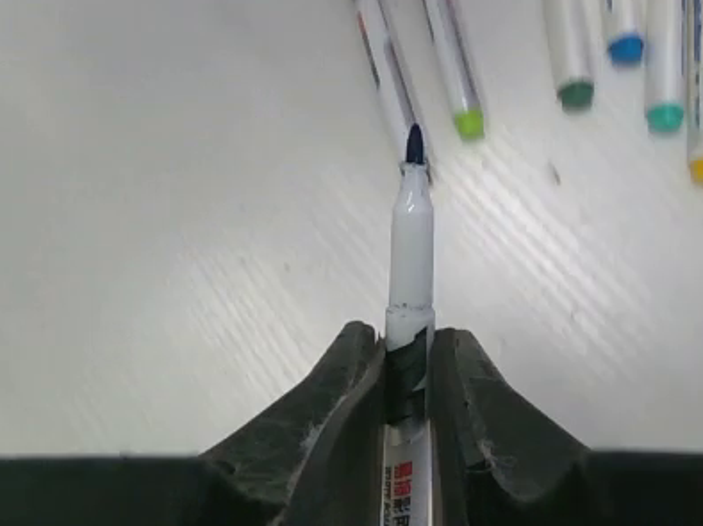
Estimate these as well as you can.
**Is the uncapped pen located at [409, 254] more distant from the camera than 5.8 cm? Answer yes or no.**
Yes.

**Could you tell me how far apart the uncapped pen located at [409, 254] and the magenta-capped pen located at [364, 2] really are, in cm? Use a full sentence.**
Taking depth into account, the uncapped pen located at [409, 254] and the magenta-capped pen located at [364, 2] are 14.8 cm apart.

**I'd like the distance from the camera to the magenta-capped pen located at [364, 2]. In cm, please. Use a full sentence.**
In this image, the depth of the magenta-capped pen located at [364, 2] is roughly 25.7 cm.

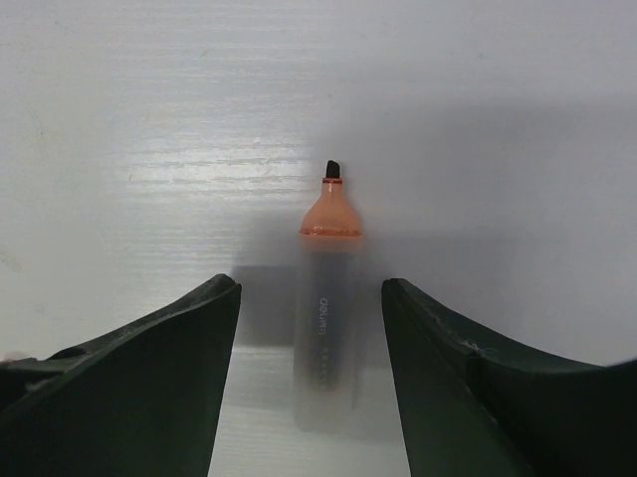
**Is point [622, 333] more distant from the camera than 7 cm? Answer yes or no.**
Yes.

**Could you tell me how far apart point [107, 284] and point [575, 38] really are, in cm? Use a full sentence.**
Taking depth into account, point [107, 284] and point [575, 38] are 20.1 cm apart.

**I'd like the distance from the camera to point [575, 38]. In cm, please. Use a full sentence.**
In this image, the depth of point [575, 38] is roughly 13.7 cm.

